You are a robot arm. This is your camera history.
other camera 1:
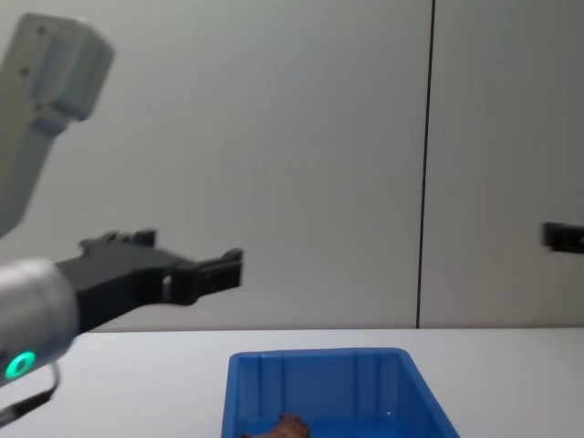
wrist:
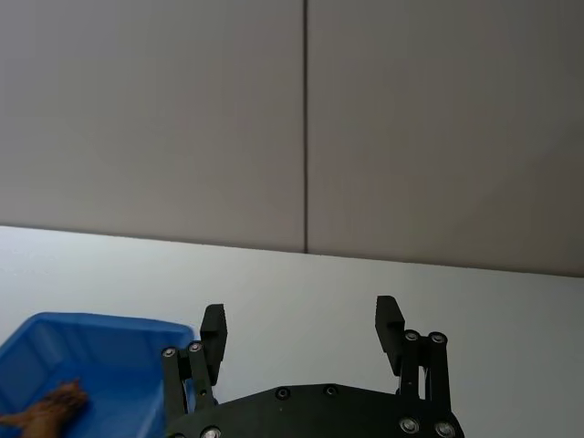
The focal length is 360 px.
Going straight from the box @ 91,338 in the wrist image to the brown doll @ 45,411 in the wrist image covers 0.071 meters.
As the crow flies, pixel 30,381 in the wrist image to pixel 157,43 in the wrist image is 0.407 meters.
